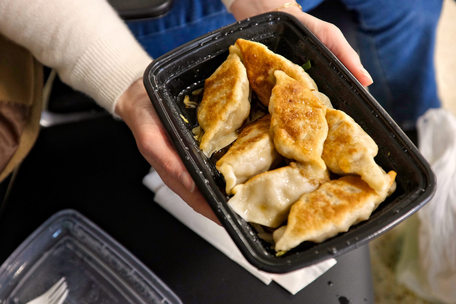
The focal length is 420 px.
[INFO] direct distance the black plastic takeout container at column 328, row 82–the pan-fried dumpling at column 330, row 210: 0.106m.
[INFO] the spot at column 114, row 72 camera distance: 0.387m.
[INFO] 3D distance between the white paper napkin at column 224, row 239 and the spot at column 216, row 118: 0.125m.
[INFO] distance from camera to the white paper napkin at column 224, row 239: 0.391m.
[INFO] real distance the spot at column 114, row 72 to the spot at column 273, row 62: 0.150m.
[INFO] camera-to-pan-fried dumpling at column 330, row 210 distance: 0.277m.
